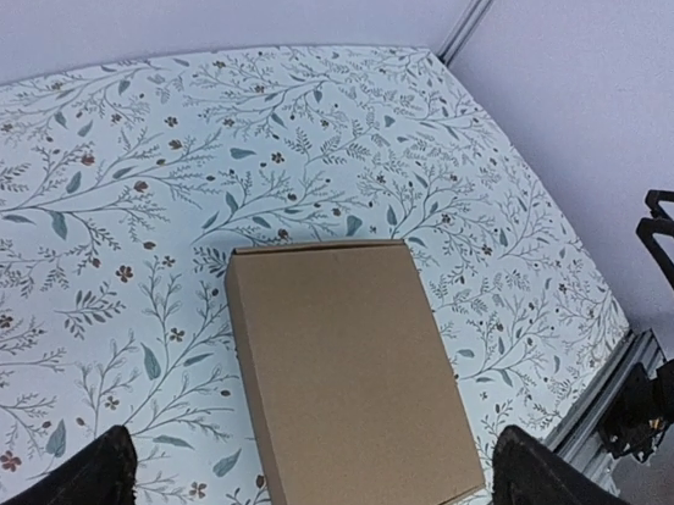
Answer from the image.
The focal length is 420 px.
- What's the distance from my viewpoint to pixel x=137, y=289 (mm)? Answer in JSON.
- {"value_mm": 359}
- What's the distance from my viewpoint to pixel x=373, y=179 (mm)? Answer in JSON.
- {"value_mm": 548}
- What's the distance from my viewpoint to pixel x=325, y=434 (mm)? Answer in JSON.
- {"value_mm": 301}
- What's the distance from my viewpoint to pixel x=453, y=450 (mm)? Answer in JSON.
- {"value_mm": 332}
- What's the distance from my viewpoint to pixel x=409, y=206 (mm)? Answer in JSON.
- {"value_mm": 547}
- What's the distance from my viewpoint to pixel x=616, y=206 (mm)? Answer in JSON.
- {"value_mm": 657}
